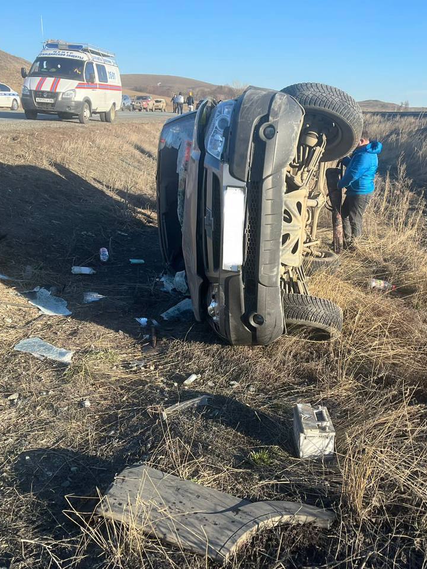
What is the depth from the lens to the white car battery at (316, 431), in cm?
271.9
